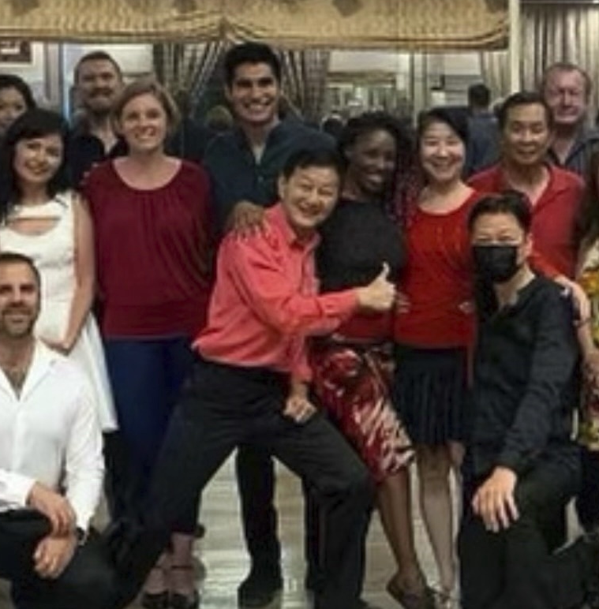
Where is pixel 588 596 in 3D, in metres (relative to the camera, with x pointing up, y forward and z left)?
(-0.84, 4.32, -0.83)

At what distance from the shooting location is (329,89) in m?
8.80

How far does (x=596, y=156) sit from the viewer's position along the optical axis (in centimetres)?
417

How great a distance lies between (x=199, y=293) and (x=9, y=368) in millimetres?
624

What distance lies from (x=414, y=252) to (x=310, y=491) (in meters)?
0.76

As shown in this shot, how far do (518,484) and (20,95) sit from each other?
210cm

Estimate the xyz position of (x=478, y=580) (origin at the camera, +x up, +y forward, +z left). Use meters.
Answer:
(-0.71, 3.88, -0.46)

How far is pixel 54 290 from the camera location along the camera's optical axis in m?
4.15

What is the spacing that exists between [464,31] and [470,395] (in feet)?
9.40

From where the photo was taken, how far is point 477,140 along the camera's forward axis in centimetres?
530

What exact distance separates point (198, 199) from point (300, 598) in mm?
1259

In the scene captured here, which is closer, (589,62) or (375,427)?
(375,427)

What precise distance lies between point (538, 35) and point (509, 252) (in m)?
7.96

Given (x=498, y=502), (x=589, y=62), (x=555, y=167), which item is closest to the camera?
(x=498, y=502)

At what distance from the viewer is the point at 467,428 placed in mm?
4054

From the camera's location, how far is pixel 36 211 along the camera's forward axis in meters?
4.15

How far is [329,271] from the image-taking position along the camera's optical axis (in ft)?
13.0

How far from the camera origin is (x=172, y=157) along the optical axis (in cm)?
466

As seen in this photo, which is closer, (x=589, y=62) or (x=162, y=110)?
(x=162, y=110)

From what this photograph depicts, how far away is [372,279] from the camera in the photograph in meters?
3.95

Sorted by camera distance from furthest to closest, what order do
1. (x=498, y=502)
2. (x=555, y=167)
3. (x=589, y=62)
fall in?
(x=589, y=62)
(x=555, y=167)
(x=498, y=502)

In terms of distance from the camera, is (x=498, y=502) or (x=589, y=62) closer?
(x=498, y=502)

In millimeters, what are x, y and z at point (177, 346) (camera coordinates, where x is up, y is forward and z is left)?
(-121, 4283, 349)
